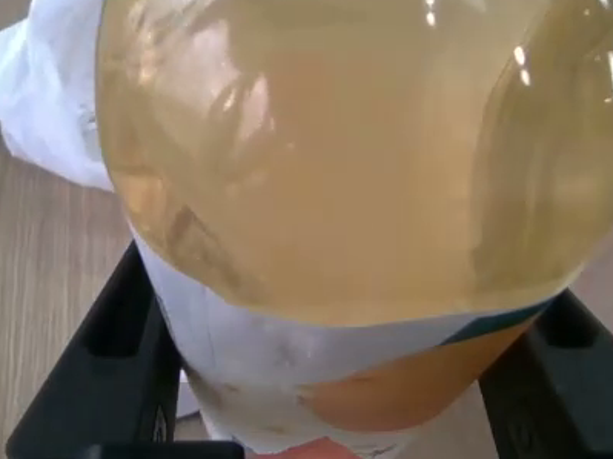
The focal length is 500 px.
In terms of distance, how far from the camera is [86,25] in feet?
1.242

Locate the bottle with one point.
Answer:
(381, 137)

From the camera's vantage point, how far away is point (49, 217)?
368mm

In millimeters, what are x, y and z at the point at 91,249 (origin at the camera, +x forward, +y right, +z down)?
(360, -157, 15)

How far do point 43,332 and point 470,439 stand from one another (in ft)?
0.947

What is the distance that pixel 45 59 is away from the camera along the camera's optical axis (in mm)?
355

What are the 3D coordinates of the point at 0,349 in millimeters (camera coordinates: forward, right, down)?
(295, -186, 73)

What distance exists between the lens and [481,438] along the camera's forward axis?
349 millimetres

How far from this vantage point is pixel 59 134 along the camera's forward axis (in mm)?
334

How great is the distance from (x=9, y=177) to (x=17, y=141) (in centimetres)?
3.0

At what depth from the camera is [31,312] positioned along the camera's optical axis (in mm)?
316

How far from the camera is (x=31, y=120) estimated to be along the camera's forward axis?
14.12 inches

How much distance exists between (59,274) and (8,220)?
6.5cm

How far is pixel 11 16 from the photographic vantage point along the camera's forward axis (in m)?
0.514
